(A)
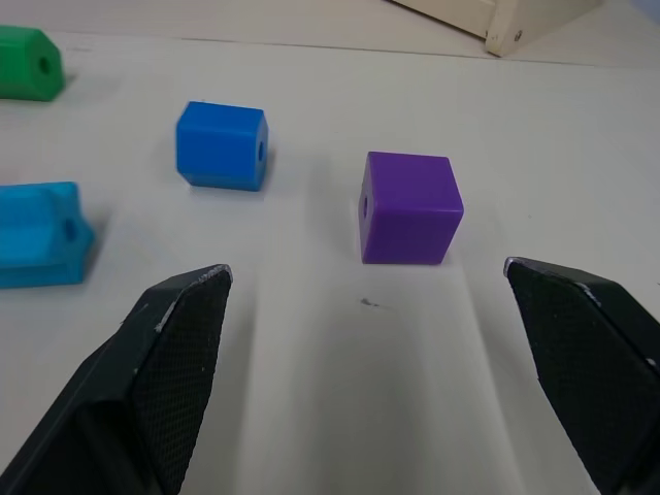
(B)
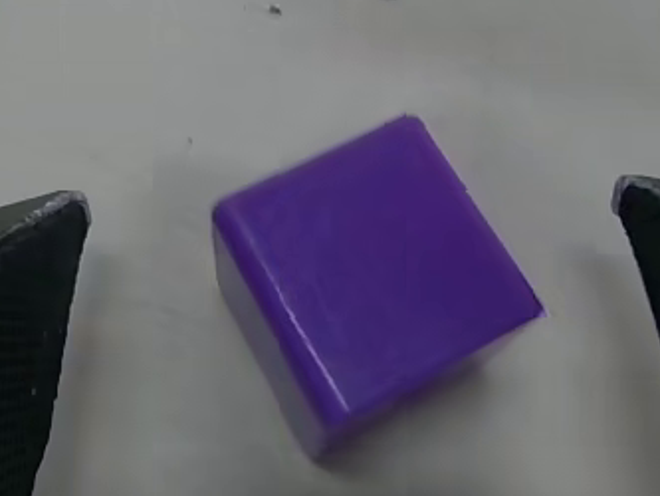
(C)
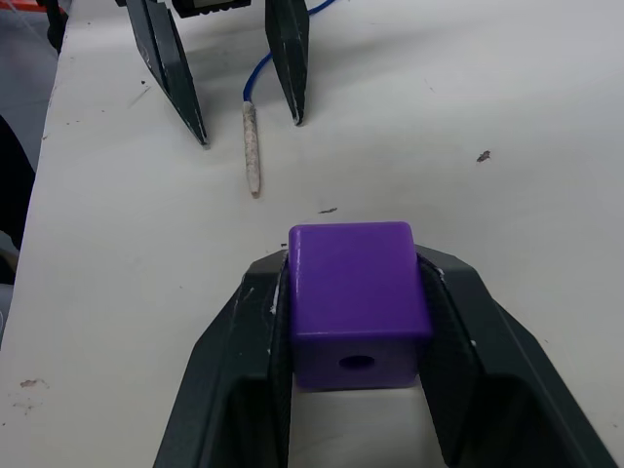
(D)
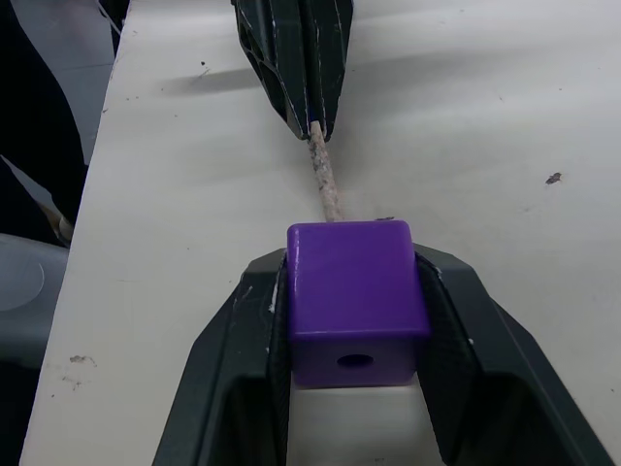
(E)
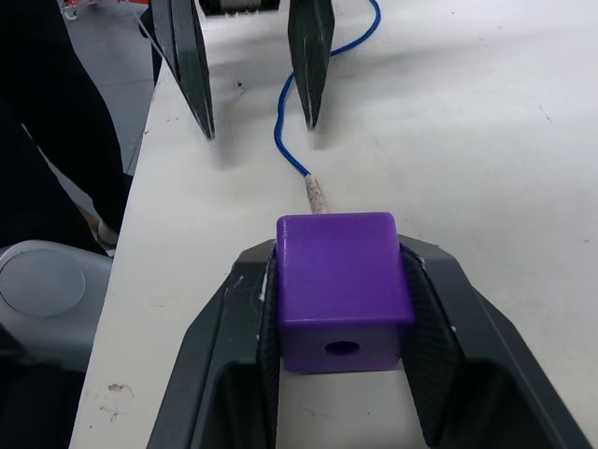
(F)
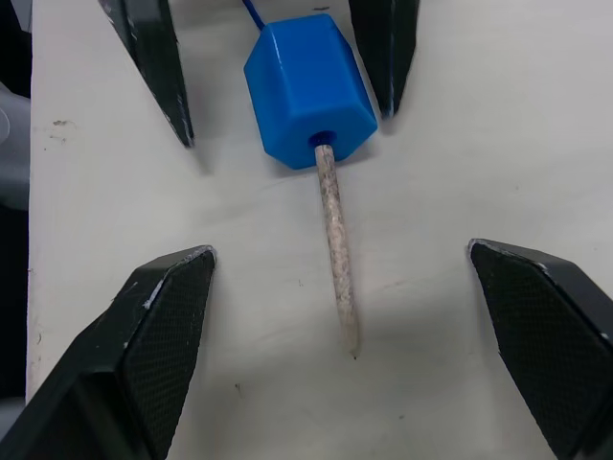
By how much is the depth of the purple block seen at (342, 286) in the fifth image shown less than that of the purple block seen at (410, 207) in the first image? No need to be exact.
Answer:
5 centimeters.
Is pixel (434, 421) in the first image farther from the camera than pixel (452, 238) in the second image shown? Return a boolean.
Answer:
True
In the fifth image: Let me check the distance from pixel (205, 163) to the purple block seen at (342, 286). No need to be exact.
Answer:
9 centimeters.
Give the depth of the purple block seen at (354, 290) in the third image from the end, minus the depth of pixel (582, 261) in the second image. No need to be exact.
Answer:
-4 centimeters.
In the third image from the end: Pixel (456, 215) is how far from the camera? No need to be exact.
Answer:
12 centimeters.
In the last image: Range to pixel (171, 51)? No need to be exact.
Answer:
9 centimeters.
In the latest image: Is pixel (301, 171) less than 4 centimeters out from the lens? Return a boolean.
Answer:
False
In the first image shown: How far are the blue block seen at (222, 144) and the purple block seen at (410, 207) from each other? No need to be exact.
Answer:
7 centimeters.
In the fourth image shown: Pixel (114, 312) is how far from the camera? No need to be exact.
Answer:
11 centimeters.
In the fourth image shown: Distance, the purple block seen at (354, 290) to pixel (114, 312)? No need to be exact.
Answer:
7 centimeters.
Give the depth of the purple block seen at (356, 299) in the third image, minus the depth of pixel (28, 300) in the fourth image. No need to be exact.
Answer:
-19 centimeters.
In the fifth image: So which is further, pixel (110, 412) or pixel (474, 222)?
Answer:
Pixel (474, 222).
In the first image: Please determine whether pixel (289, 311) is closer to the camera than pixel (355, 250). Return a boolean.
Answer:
True
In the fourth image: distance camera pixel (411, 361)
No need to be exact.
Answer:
8 centimeters.
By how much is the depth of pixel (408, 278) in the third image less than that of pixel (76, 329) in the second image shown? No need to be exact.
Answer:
3 centimeters.
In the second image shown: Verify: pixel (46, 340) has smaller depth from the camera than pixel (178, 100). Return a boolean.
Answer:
True
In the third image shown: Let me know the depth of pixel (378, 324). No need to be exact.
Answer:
7 centimeters.
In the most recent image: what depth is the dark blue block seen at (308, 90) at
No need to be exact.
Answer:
9 centimeters.
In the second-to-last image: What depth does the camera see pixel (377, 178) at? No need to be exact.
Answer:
13 centimeters.
